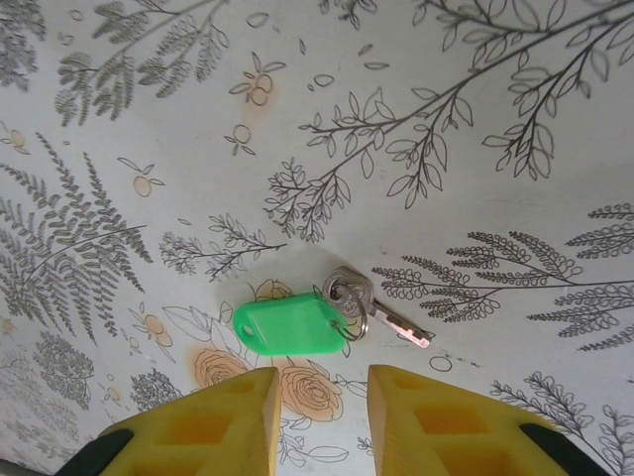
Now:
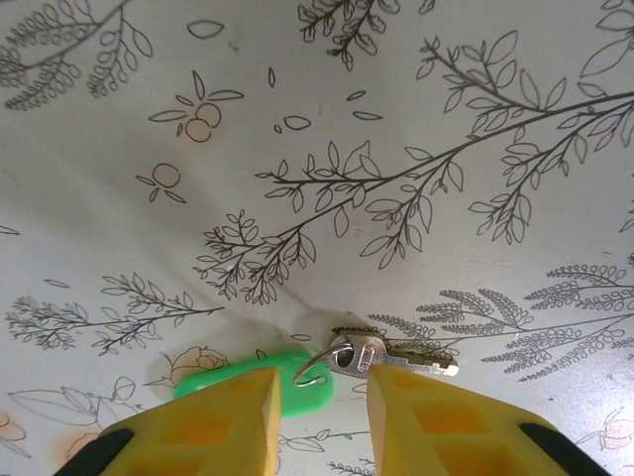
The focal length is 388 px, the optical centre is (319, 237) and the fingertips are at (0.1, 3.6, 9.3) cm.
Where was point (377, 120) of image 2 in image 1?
[385, 68]
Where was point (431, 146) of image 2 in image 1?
[435, 84]
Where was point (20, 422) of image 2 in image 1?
[169, 332]
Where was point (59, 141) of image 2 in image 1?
[182, 115]
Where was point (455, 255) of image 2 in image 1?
[477, 193]
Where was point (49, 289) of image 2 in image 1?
[180, 226]
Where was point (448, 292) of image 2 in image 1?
[476, 234]
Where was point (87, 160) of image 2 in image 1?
[197, 127]
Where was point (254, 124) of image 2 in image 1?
[294, 86]
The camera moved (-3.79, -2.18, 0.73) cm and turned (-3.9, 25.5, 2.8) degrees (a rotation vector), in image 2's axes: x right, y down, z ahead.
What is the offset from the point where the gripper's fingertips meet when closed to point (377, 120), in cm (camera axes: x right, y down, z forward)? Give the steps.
Match in image 1: (385, 68)
Lens distortion: small
Without the rotation = (385, 68) rotated by (3.9, -25.5, -2.8) degrees = (198, 31)
Parallax in x = 198 - 377 = -179 px
Pixels from centre = 198 - 319 = -121 px
Depth = (focal length * move right - pixels from centre * move ahead) / parallax = (388 * (-3.79) - (-121) * 0.73) / (-179) = (-1470.52 - (-88.33)) / (-179) = -1382.19 / (-179) = 7.7 cm
Right of the camera = (x - centre x) * depth / focal length = (377 - 319) * 7.7 / 388 = 1.2 cm
Down from the camera = (y - centre y) * depth / focal length = (120 - 237) * 7.7 / 388 = -2.3 cm
From the fingertips = (right, down, depth) - fingertips = (1.2, -2.3, 7.7) - (0.1, 3.6, 9.3) = (1.1, -5.9, -1.6) cm
Is that point where the fingertips would close? no
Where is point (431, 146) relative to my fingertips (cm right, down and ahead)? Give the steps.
Match in image 1: (435, 84)
Lens distortion: small
Without the rotation = (435, 84) rotated by (3.9, -25.5, -2.8) degrees = (251, 56)
Parallax in x = 251 - 431 = -180 px
Pixels from centre = 251 - 319 = -68 px
Depth = (focal length * move right - pixels from centre * move ahead) / parallax = (388 * (-3.79) - (-68) * 0.73) / (-180) = (-1470.52 - (-49.64)) / (-180) = -1420.88 / (-180) = 7.9 cm
Right of the camera = (x - centre x) * depth / focal length = (431 - 319) * 7.9 / 388 = 2.3 cm
Down from the camera = (y - centre y) * depth / focal length = (146 - 237) * 7.9 / 388 = -1.9 cm
From the fingertips = (right, down, depth) - fingertips = (2.3, -1.9, 7.9) - (0.1, 3.6, 9.3) = (2.2, -5.5, -1.4) cm
Is that point where the fingertips would close? no
